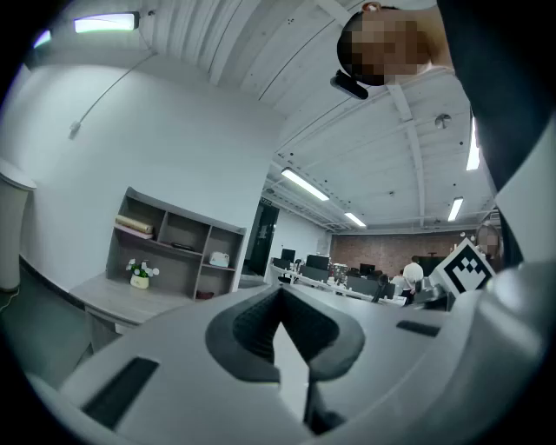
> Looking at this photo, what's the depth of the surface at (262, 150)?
around 1.26 m
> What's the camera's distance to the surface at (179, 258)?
around 0.79 m
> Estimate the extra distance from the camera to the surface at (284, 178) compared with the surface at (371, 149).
around 1.31 m
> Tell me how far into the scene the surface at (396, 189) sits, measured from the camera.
around 2.22 m
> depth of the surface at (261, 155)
around 1.25 m
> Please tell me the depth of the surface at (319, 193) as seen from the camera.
around 2.47 m
